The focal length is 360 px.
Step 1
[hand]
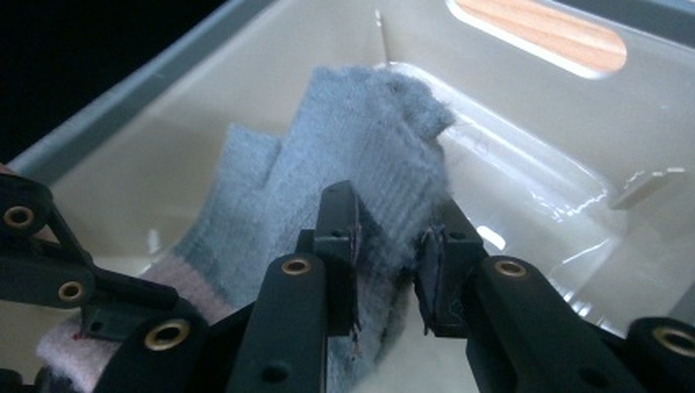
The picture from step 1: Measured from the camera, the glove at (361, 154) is 99 mm away.
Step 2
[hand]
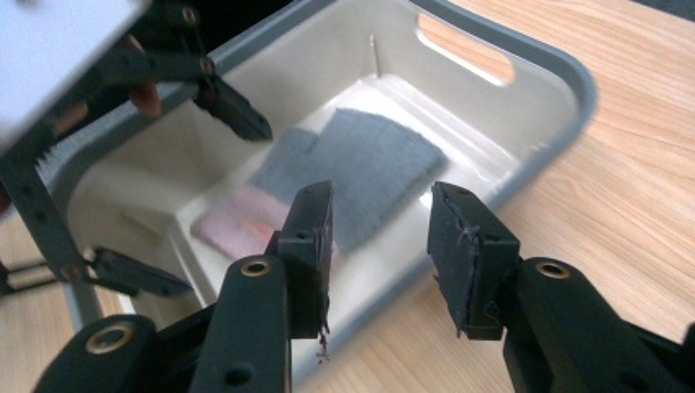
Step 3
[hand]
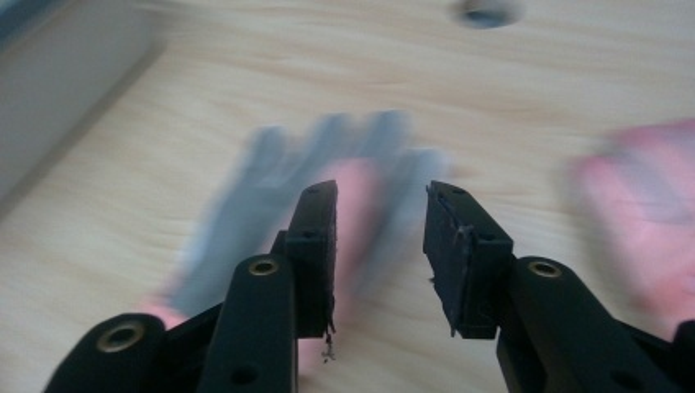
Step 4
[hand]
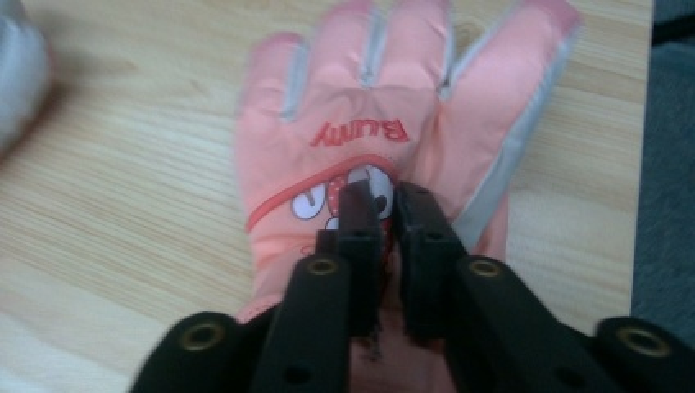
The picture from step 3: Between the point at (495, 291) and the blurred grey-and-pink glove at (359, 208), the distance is 141 mm.
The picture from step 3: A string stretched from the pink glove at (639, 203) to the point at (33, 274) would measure 336 mm.
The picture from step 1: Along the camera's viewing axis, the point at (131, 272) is 206 mm out.
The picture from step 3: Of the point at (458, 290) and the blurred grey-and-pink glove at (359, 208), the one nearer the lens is the point at (458, 290).
